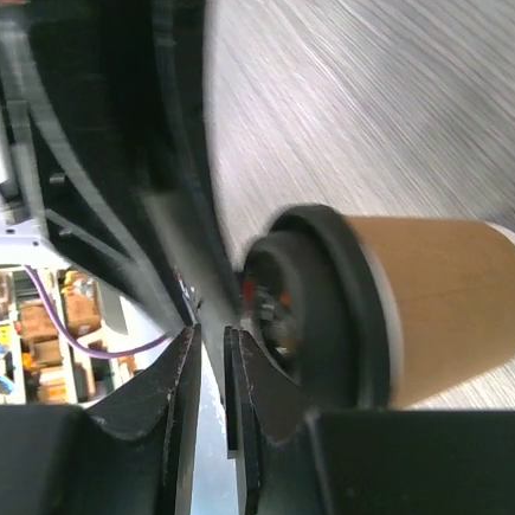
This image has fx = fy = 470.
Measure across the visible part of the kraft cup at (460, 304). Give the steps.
True size ≈ 5.8 cm
Edges: (439, 219), (478, 374)
Size in pixels = √((478 - 439)² + (374 - 219)²) = 160 px
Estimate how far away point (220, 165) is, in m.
0.465
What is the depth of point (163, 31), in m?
0.142
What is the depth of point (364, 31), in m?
0.253
